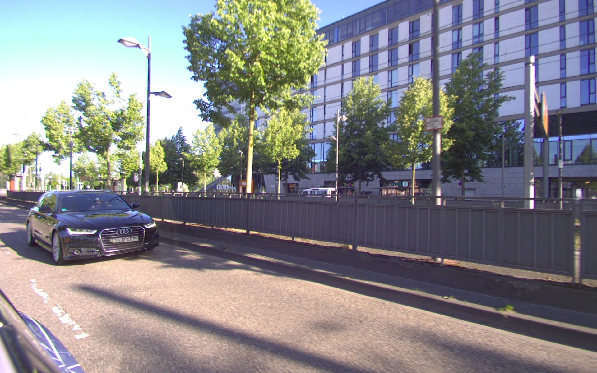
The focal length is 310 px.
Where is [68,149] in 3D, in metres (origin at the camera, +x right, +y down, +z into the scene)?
(-16.12, -2.50, 22.17)

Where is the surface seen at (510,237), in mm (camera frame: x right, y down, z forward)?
(2692, 625, 3862)

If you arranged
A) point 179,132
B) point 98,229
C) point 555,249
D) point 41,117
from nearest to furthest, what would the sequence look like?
point 555,249 < point 98,229 < point 41,117 < point 179,132

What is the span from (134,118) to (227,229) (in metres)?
9.93

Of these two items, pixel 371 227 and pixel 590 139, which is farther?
pixel 590 139

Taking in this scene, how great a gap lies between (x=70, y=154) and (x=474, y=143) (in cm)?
3023

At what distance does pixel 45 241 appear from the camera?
22.5 feet

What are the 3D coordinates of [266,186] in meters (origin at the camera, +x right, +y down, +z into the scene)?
(-5.28, 0.22, 60.15)

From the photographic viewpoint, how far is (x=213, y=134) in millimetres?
29616

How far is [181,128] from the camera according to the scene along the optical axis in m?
59.8

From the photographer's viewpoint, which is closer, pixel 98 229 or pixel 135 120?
pixel 98 229

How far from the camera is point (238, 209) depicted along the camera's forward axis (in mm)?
7393

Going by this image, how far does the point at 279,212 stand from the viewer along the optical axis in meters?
6.55

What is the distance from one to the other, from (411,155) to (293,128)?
9695mm

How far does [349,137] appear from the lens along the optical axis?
3166cm

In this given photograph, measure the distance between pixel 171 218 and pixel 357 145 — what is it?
91.5 feet

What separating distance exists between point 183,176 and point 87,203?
50.7 m

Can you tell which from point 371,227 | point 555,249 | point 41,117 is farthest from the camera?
point 41,117

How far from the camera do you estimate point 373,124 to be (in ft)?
93.5

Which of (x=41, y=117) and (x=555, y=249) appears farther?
(x=41, y=117)

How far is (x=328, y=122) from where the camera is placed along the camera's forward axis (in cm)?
5076

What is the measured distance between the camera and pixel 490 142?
81.8 ft

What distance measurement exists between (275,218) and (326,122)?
1813 inches
